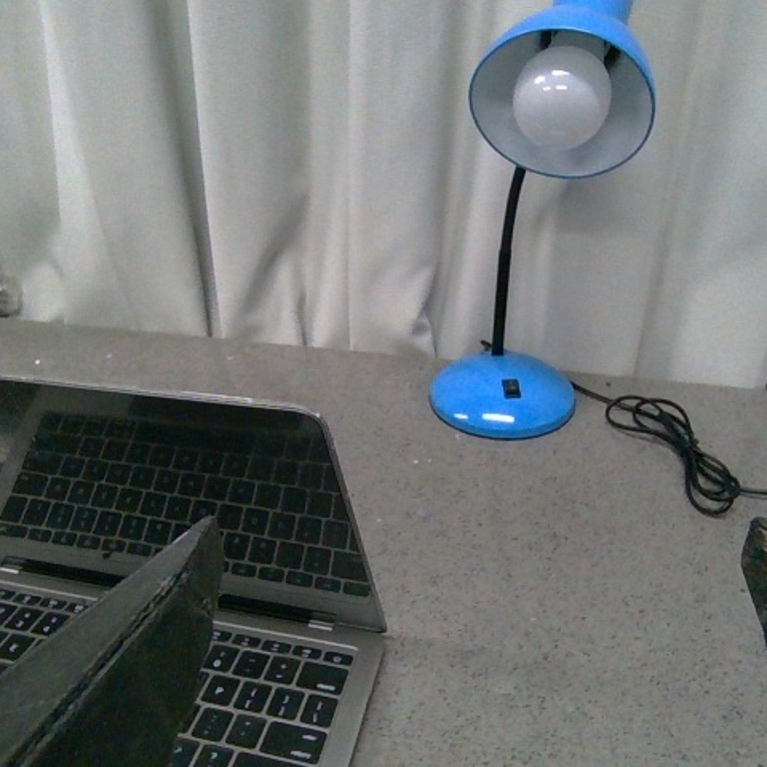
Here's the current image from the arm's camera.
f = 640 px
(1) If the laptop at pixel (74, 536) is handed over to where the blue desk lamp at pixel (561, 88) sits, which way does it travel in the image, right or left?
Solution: right
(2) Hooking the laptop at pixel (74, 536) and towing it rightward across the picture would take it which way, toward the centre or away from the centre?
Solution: toward the centre
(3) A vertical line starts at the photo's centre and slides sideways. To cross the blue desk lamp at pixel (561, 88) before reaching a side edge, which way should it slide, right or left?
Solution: right
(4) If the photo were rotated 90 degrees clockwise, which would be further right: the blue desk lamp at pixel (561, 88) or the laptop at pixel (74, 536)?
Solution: the blue desk lamp
